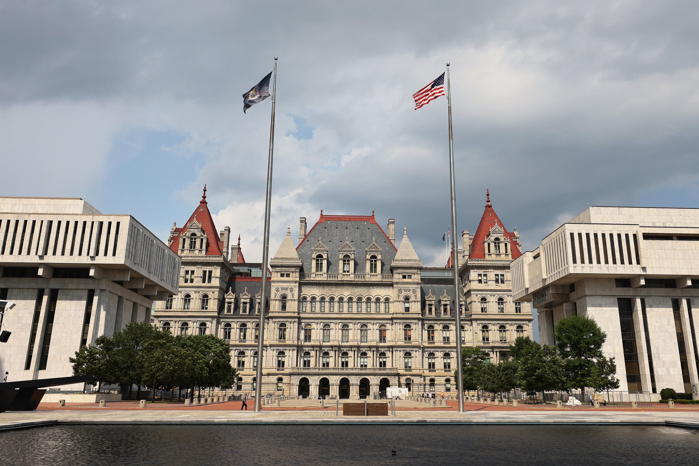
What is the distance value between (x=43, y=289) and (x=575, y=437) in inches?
2503

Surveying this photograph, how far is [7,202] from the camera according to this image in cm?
6819

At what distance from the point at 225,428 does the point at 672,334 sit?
59.0 metres

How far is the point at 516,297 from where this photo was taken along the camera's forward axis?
7944 cm

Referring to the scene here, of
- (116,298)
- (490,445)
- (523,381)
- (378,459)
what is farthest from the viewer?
(116,298)

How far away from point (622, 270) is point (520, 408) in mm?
27010

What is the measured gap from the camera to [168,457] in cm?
1622

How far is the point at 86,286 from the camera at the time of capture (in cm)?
6288

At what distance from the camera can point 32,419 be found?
88.8ft

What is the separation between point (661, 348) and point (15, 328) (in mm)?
77580

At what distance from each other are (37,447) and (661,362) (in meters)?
65.5

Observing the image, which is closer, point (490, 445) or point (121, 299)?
point (490, 445)

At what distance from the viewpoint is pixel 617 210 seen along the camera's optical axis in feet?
226

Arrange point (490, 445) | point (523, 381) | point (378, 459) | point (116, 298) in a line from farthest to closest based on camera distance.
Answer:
1. point (116, 298)
2. point (523, 381)
3. point (490, 445)
4. point (378, 459)

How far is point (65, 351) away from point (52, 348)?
5.01ft

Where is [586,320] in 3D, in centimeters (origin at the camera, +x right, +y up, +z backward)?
(2664, -980, -5744)

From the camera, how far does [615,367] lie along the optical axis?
57594mm

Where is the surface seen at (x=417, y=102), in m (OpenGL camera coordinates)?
(5.24, 10.04, -39.31)

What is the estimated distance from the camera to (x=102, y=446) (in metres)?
18.6

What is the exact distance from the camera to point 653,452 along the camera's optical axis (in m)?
18.0

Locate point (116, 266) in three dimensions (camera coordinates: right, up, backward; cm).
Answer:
(-2881, -410, -6306)

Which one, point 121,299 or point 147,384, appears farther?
point 121,299

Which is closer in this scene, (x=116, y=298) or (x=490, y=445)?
(x=490, y=445)
